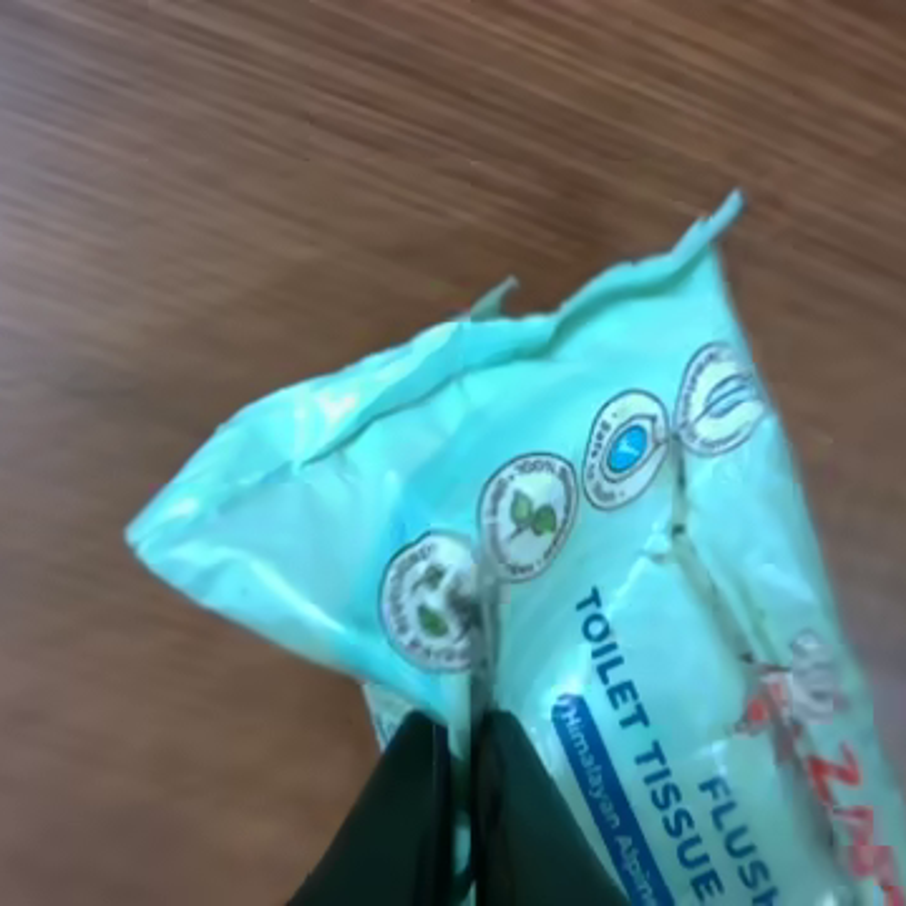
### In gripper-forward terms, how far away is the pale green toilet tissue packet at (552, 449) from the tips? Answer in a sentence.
Moving straight along its axis, the tool tip reaches the level of the pale green toilet tissue packet at (552, 449) after 18 millimeters.

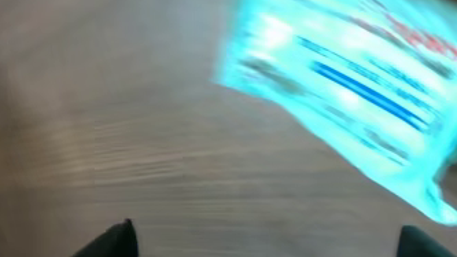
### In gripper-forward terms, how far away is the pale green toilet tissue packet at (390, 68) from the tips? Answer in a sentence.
Moving straight along its axis, the tool tip reaches the level of the pale green toilet tissue packet at (390, 68) after 77 millimeters.

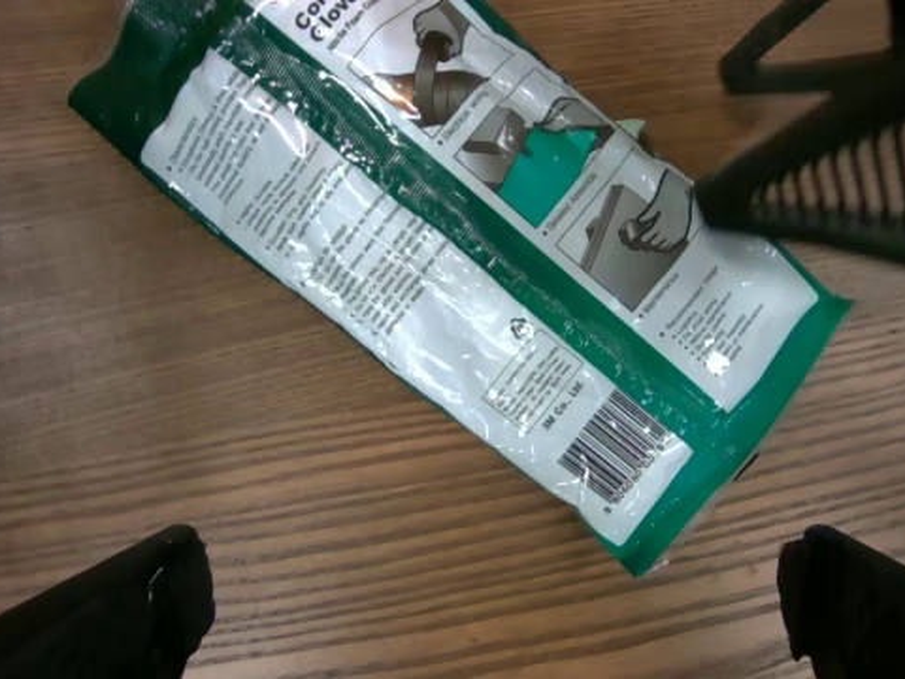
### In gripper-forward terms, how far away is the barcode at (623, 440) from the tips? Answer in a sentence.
Moving straight along its axis, the tool tip reaches the level of the barcode at (623, 440) after 121 millimeters.

